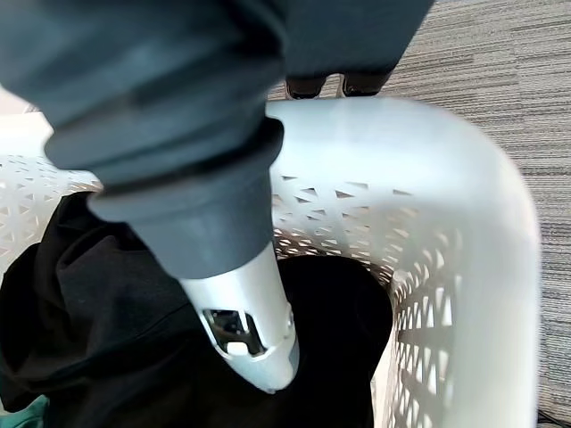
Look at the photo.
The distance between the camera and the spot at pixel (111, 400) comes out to 5.1 inches.
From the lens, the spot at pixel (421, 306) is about 4.5 inches away.
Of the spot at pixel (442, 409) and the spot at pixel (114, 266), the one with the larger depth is the spot at pixel (114, 266).
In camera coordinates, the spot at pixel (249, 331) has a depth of 3.2 inches.
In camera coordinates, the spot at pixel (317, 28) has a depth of 2.4 inches.
